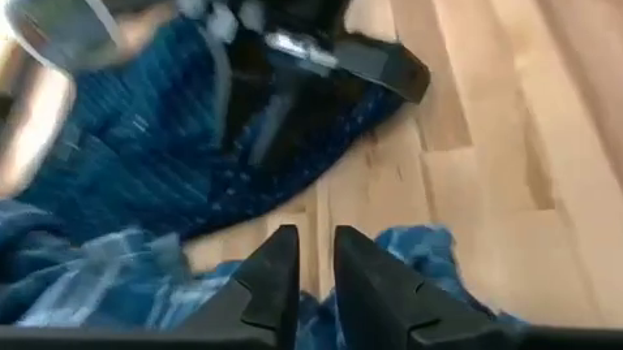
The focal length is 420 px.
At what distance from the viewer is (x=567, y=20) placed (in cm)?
41.0

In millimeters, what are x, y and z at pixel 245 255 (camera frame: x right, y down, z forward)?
(-56, 69, 355)

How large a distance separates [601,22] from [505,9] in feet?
0.271

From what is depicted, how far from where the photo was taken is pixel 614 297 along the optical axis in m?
0.289

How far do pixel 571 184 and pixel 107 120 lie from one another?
0.427m

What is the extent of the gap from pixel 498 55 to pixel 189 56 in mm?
296

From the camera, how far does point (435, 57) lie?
42.3 centimetres

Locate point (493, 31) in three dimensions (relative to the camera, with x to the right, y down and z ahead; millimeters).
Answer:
(177, -140, 424)

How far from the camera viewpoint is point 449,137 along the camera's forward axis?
375 millimetres

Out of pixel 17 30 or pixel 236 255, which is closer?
pixel 236 255

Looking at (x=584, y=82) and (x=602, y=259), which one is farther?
(x=584, y=82)

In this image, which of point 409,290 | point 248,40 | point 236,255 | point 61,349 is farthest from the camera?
point 236,255

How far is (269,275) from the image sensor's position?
7.4 cm

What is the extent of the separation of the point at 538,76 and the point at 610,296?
0.194 meters

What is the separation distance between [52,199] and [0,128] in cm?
19.0

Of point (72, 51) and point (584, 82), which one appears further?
point (72, 51)

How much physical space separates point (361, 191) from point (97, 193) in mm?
256

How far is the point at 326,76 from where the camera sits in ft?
0.786

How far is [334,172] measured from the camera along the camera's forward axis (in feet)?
1.252

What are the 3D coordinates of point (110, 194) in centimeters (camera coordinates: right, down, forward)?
(-19.6, 1.9, 39.5)

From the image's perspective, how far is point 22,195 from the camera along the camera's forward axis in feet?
1.443

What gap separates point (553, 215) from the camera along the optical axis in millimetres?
324

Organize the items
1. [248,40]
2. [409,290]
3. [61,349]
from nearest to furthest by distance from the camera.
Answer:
1. [61,349]
2. [409,290]
3. [248,40]
